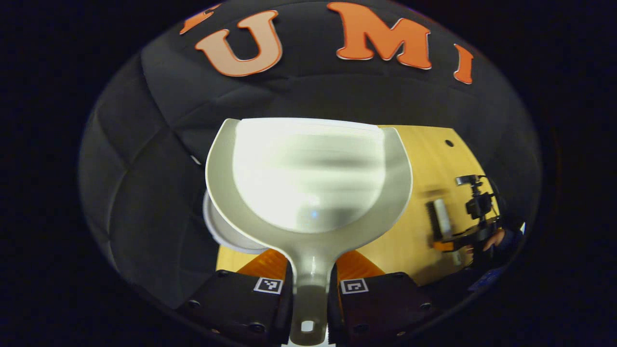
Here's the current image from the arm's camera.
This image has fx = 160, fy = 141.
Estimate the camera's range to point <278, 196>.
Depth: 13.6 centimeters.
For this image, determine the depth of point <232, 193>.
Roughly 12.2 centimeters from the viewpoint.
Distance from the dustpan at pixel <308, 178> to point <278, 196>?
The distance is about 3.4 centimeters.
Estimate the camera's range to the dustpan at pixel <308, 178>.
It's about 14.1 centimeters away.
From the camera, how far is point <360, 222>?
12.6 centimeters.
